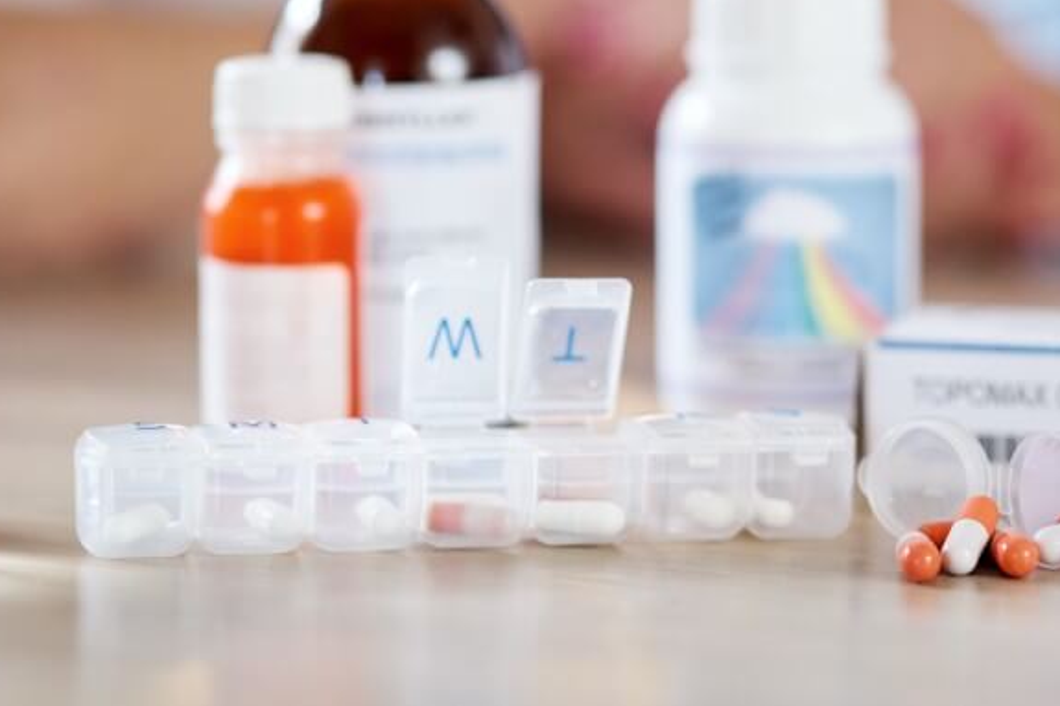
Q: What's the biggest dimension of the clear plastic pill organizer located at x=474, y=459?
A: Around 0.159 meters, longest side.
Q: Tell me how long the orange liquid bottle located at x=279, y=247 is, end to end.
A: About 0.078 meters, I think.
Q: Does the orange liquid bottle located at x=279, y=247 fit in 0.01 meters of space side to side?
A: no
